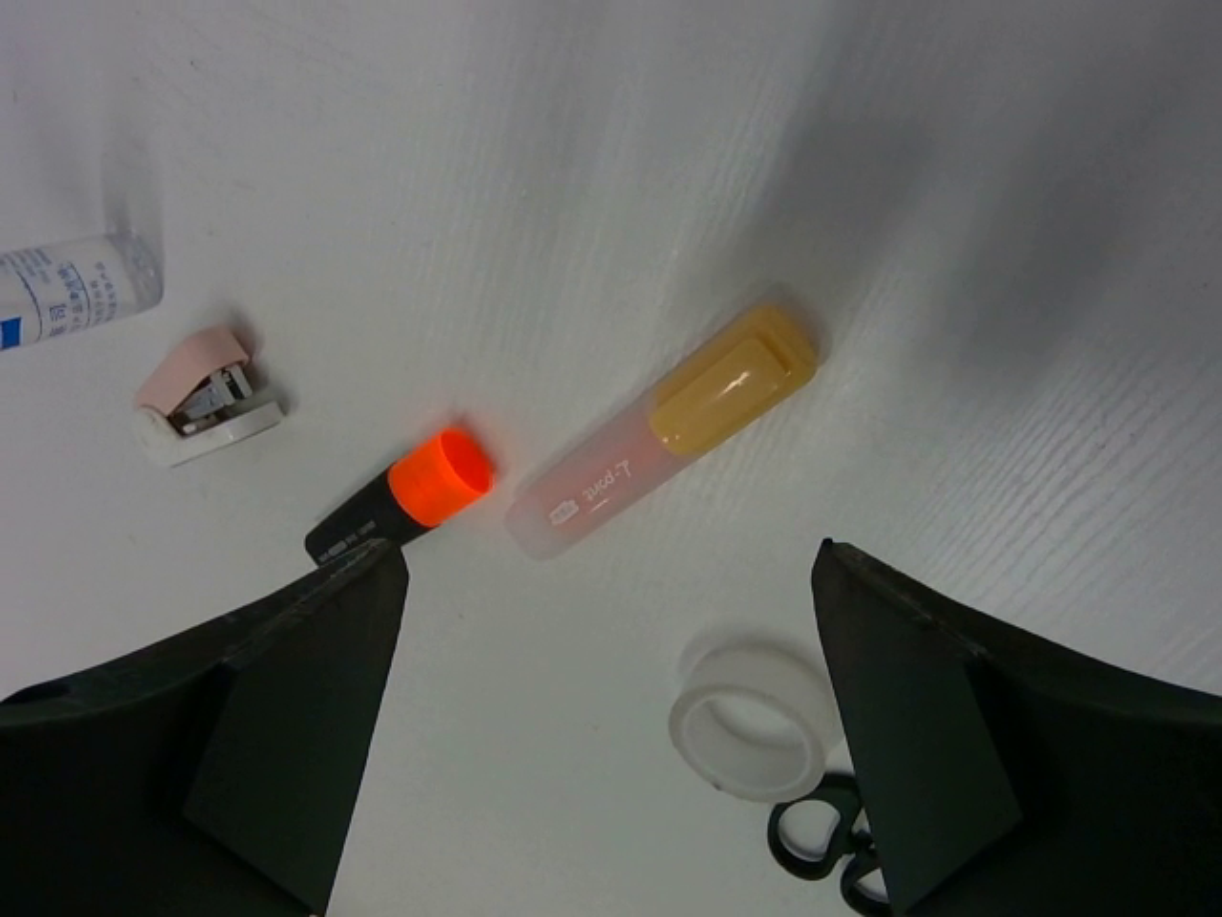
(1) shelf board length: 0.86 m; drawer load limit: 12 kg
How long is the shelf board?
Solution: 0.86 m
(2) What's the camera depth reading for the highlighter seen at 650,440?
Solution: 8.4 in.
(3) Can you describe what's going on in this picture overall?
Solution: Several small desk items are spread over a whitish surface, including two highlighters, a mini stapler, a roll of tape and a pair of dark-handled scissors. Part of a clear bottle with blue printing shows at the left edge. Two dark gripper fingers reach in from the lower corners.
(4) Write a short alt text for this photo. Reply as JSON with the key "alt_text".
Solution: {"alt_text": "Small stationery items and a clear bottle on a pale surface, seen between two dark gripper fingers"}
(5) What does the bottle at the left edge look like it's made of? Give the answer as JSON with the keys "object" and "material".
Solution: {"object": "bottle", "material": "clear plastic"}
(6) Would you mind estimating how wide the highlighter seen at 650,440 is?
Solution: 0.9 in.
